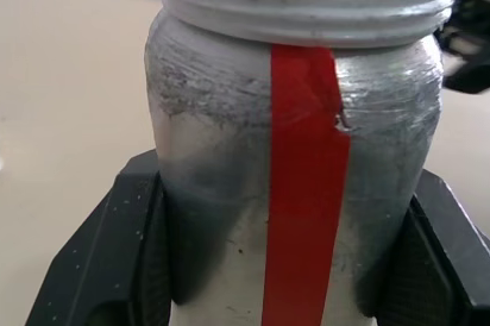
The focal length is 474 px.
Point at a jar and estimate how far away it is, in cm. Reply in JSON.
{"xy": [294, 203], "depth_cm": 6.2}
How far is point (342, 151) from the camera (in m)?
0.059
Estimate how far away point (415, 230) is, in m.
0.069
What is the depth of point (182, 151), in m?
0.065
